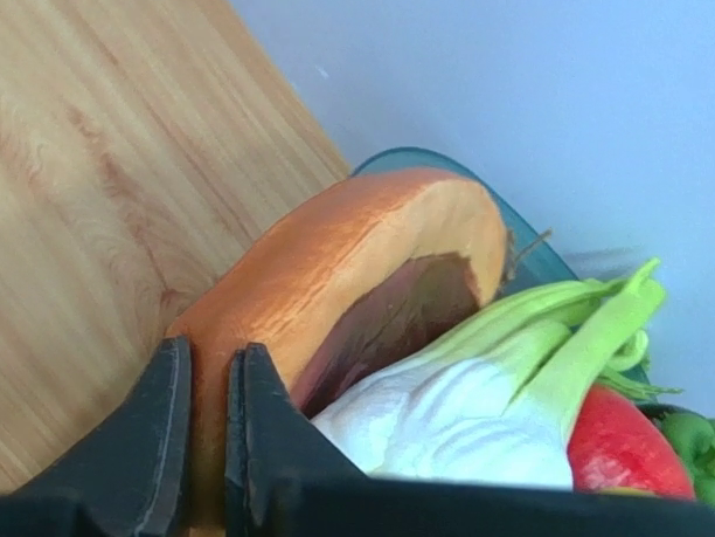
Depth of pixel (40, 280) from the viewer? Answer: 275 mm
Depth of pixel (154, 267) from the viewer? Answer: 317 mm
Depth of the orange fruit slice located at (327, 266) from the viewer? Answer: 154 mm
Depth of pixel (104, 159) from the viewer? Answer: 314 mm
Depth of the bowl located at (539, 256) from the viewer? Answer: 383 mm
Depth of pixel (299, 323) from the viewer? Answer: 144 mm
